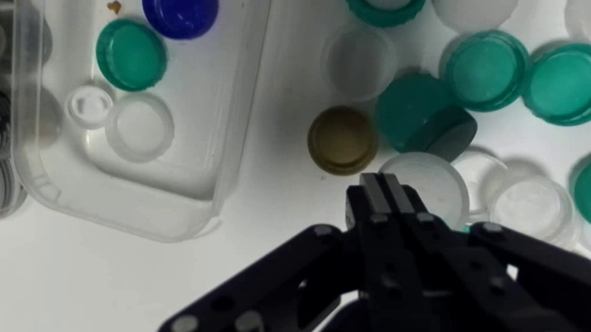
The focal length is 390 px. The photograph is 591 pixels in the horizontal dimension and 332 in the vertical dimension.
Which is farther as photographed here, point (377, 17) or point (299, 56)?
point (299, 56)

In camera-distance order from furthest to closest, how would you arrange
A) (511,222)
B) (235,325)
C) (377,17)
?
1. (511,222)
2. (377,17)
3. (235,325)

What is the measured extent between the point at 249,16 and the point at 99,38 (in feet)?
0.291

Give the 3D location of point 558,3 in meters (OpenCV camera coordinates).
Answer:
(0.129, -0.080, 0.189)

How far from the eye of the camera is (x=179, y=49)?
9.18 inches

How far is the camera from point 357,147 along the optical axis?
0.225 meters

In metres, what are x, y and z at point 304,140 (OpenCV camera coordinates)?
(0.006, -0.015, 0.234)

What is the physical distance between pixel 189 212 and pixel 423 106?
15.9 cm

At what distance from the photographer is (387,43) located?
209 millimetres

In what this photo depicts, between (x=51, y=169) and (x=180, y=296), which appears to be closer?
(x=51, y=169)

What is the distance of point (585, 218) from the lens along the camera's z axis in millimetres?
205

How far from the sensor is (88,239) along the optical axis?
0.283m

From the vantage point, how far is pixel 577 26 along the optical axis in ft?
0.615

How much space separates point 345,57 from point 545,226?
0.463 feet

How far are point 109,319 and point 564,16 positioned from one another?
34.6 centimetres

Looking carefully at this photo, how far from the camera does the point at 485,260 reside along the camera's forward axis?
0.318ft

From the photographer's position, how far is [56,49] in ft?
0.816
